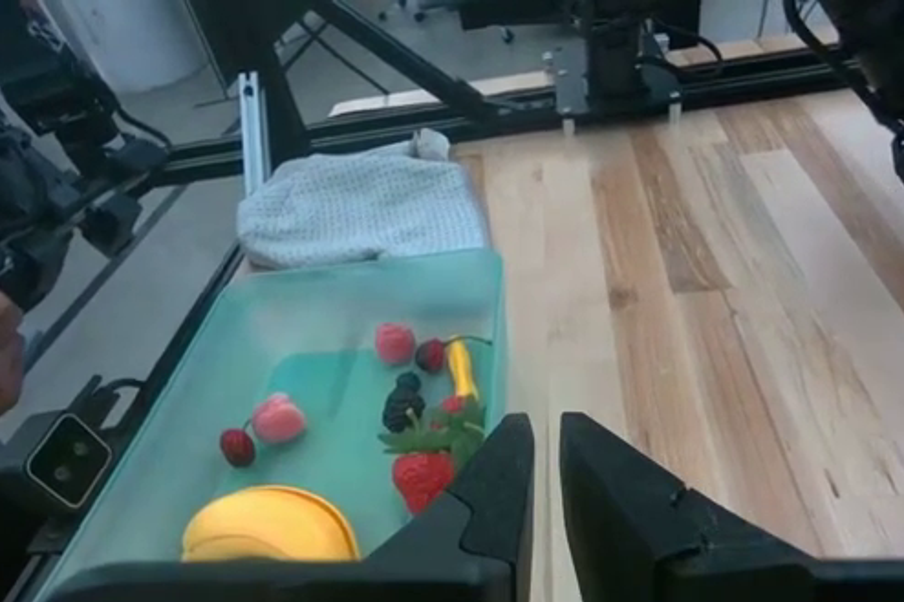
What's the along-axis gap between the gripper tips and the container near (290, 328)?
For the fingertips to be even with the container near (290, 328), the arm must advance 30 centimeters.

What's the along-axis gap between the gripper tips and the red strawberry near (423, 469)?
For the fingertips to be even with the red strawberry near (423, 469), the arm must advance 12 centimeters.

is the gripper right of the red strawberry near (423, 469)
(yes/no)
yes

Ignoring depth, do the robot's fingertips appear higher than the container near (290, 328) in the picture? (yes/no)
No.

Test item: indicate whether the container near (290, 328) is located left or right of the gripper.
The lateral correction needed for the container near (290, 328) is to the left.

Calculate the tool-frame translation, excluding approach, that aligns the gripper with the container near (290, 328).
The alignment correction needed for the container near (290, 328) in the tool frame is 15 centimeters to the left and 9 centimeters down.

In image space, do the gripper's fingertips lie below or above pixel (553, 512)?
The gripper's fingertips appear above pixel (553, 512) in the photo.

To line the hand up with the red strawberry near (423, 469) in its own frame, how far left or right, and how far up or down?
To line the gripper up with the red strawberry near (423, 469) in its own frame, it should move 4 centimeters to the left and 9 centimeters down.

